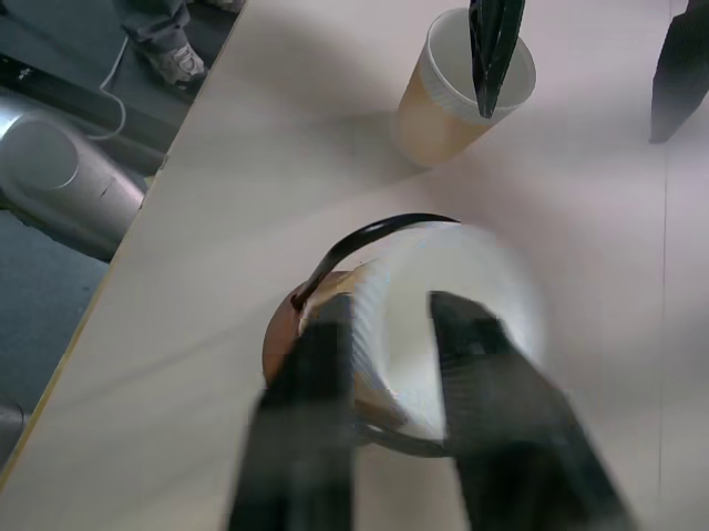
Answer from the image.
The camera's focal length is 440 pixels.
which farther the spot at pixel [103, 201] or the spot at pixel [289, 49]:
The spot at pixel [103, 201].
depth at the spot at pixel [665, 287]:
363 mm.
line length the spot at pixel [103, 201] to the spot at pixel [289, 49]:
225 mm.
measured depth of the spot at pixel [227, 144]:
289 mm.
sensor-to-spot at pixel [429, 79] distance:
254 mm.
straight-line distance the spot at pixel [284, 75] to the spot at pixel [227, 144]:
70 mm.
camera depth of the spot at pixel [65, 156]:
349 mm.
